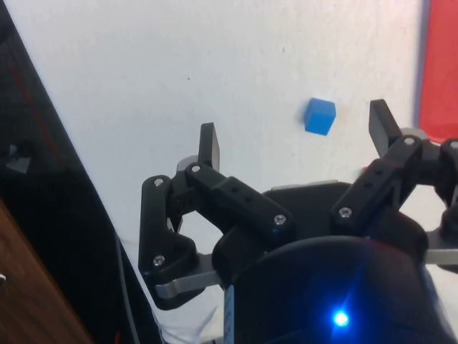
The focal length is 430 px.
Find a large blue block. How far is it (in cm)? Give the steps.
Location: (320, 112)
Opposite edges: (315, 132), (323, 100)
Apparent span = √((323 − 315)² + (132 − 100)²) = 33 px
Real span ≈ 3.9 cm
Distance from the camera = focal length × real span ÷ apparent span = 430 × 3.9 ÷ 33 = 50.8 cm
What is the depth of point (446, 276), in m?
0.738
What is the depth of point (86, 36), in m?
0.488
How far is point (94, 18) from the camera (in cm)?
47.2
